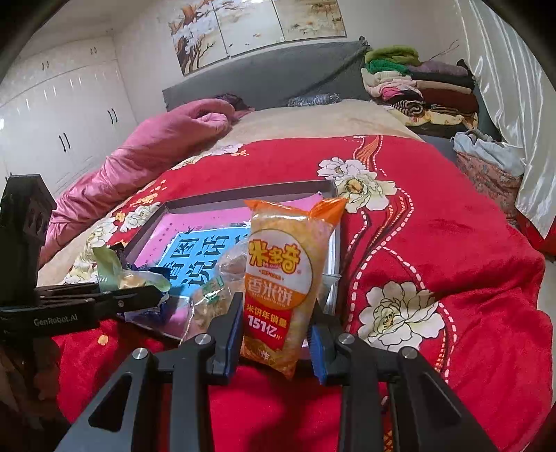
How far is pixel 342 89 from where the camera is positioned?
4.709ft

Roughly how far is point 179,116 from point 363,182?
78.0 cm

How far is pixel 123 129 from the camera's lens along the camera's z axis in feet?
6.339

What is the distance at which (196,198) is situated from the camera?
340 mm

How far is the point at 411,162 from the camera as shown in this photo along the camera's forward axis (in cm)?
33.2

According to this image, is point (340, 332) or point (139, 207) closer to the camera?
point (340, 332)

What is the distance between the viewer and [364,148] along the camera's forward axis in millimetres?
431

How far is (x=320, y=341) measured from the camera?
0.257ft

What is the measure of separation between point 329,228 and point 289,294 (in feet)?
0.103

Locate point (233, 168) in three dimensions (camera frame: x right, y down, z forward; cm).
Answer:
(-10.1, -18.0, 48.1)

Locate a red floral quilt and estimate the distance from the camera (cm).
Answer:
(434, 226), 18.1 cm

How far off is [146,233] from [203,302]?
247 millimetres

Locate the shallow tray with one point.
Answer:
(243, 196)

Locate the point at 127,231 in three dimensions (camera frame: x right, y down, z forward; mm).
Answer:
(-282, -22, 334)

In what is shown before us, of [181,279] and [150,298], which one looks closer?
[150,298]

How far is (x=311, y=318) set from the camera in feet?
0.305

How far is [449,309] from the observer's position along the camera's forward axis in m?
0.130

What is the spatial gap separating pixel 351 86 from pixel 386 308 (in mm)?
1959

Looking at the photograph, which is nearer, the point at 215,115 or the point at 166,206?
the point at 166,206
